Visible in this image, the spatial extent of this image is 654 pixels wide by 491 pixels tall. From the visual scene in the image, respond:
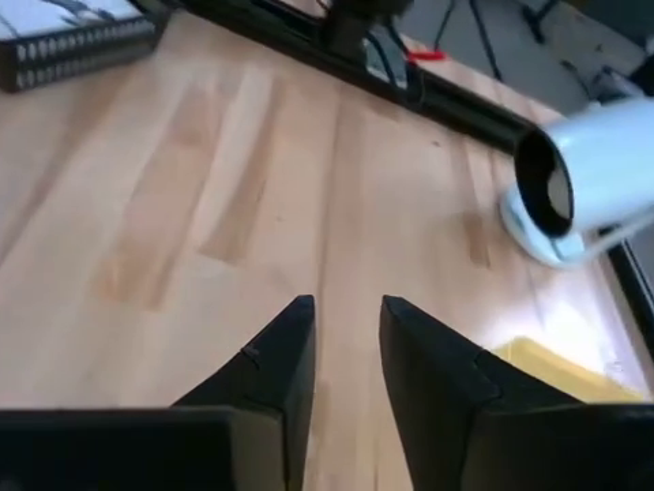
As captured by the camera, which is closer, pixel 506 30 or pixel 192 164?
pixel 192 164

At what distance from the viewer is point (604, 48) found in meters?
4.03

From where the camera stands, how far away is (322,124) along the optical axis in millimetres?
429

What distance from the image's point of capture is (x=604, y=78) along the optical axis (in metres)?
3.51

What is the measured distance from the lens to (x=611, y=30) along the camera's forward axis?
12.747 ft

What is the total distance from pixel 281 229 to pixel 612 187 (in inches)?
10.86

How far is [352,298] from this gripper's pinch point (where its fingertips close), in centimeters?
21.7

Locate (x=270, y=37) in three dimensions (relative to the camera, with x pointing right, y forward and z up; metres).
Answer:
(-0.060, 0.461, 0.219)

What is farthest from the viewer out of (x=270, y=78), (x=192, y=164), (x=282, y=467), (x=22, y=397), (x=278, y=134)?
(x=270, y=78)

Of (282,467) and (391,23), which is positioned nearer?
(282,467)

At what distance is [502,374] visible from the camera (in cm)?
6.9

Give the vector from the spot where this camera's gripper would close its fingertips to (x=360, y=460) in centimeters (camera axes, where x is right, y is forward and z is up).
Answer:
(1.2, 14.9, -10.8)

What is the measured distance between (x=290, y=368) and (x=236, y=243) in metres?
0.25

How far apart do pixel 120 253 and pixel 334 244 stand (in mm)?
155

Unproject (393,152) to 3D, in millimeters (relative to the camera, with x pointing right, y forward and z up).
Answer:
(67, 455, 96)

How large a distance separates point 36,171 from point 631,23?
15.874 ft

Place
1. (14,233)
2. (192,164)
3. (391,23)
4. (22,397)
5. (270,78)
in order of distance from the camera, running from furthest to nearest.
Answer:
(391,23) → (270,78) → (192,164) → (14,233) → (22,397)

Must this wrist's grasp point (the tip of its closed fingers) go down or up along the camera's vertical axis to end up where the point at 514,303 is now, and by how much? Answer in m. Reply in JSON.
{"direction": "down", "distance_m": 0.034}

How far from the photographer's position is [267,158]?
1.219 ft

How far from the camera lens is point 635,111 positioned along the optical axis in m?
0.38

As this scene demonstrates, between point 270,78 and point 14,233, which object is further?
point 270,78

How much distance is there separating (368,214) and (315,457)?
0.668ft

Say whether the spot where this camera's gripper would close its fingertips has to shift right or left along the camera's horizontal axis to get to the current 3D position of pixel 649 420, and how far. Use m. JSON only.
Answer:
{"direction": "right", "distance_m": 0.019}

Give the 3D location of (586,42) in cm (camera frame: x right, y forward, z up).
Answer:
(236.1, 403.6, 184.3)

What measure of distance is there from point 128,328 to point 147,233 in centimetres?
6.6

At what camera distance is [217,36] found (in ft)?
1.45

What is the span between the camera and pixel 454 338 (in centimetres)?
8.1
